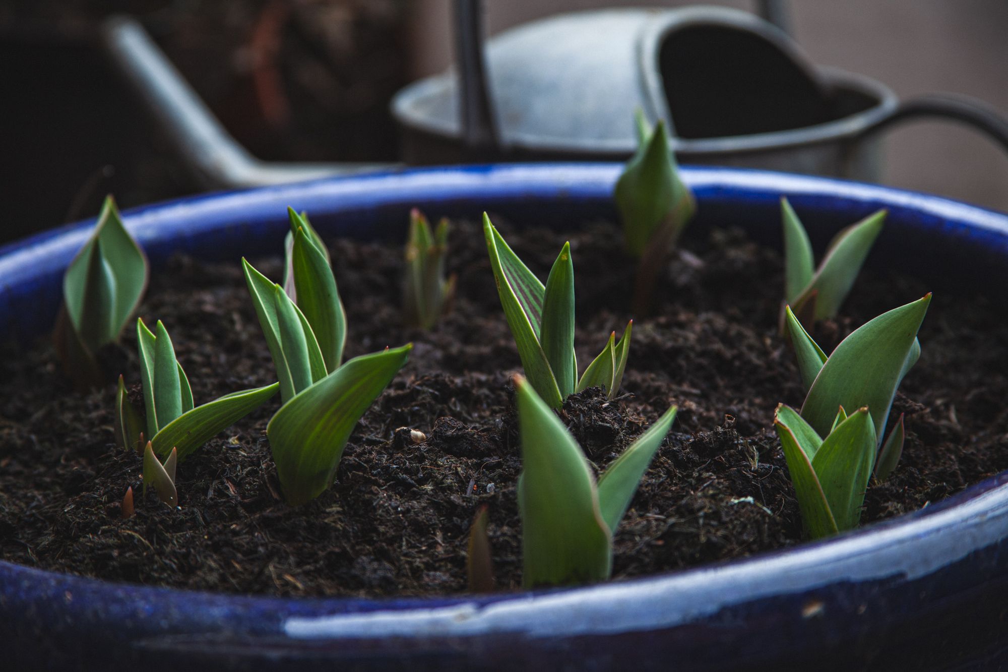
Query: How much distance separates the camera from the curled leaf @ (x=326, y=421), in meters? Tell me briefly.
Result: About 0.498 meters.
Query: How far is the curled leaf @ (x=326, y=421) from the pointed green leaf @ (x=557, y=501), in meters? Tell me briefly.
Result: Around 0.099 meters.
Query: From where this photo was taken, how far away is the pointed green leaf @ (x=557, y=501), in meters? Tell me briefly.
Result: The pointed green leaf @ (x=557, y=501) sits about 0.439 meters away.
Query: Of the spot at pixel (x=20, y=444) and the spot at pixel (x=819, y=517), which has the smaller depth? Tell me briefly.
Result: That would be the spot at pixel (x=819, y=517).
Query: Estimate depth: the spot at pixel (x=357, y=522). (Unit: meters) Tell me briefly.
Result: The spot at pixel (x=357, y=522) sits about 0.523 meters away.
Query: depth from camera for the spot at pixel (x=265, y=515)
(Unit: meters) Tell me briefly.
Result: 0.521 meters, roughly.
